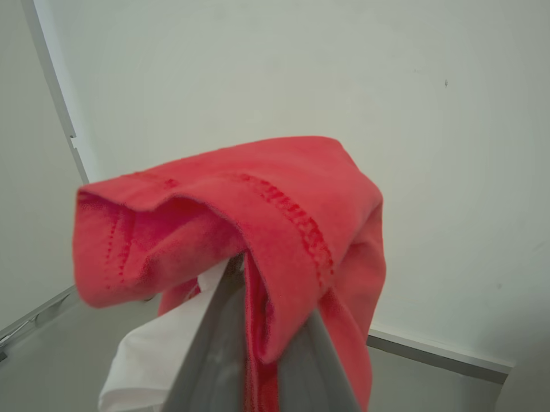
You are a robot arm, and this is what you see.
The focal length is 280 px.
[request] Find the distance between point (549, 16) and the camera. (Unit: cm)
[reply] about 32.9 cm
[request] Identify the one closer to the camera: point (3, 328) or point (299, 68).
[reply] point (299, 68)
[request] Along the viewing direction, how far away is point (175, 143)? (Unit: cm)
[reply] about 68.8 cm
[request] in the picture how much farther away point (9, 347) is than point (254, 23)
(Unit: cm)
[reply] about 18.1 cm
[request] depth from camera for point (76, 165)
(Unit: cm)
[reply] about 81.1 cm
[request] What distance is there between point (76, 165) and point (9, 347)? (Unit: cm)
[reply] about 53.9 cm
